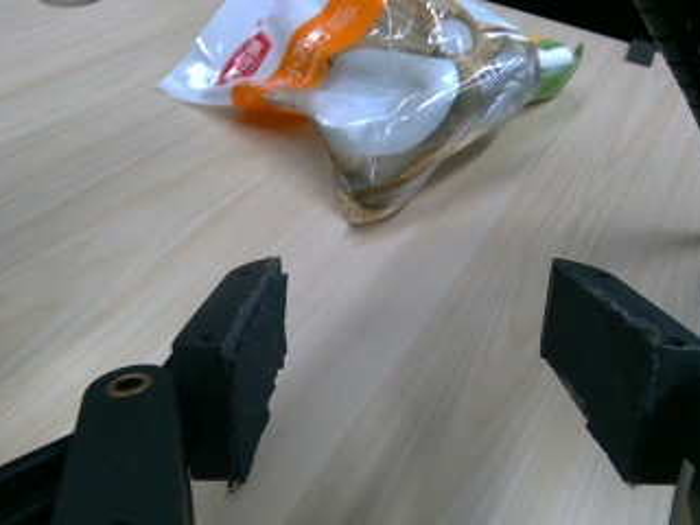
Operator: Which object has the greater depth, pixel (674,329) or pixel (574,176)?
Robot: pixel (574,176)
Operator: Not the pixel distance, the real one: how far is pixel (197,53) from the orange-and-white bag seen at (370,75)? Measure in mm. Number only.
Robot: 139
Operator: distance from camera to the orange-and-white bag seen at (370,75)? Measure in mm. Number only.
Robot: 255
